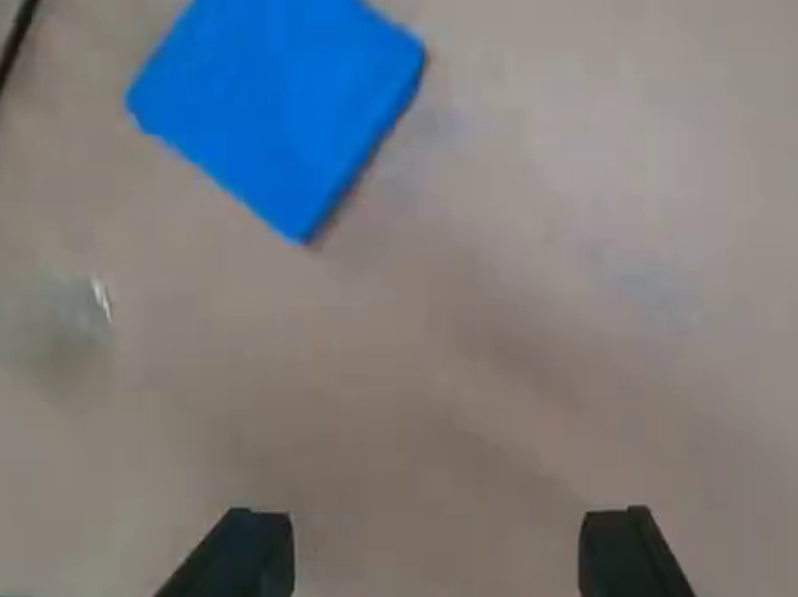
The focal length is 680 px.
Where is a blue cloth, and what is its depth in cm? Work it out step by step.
Pixel: (278, 82)
Endpoints: (187, 8), (374, 147)
Span in the image = √((374 - 187)² + (147 - 8)²) = 233 px
Actual span ≈ 18.0 cm
Distance from the camera = focal length · actual span / span in the image = 680 · 18.0 / 233 = 52.5 cm
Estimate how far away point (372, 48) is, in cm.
50.6
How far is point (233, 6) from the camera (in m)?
0.51
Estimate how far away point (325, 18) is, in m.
0.51
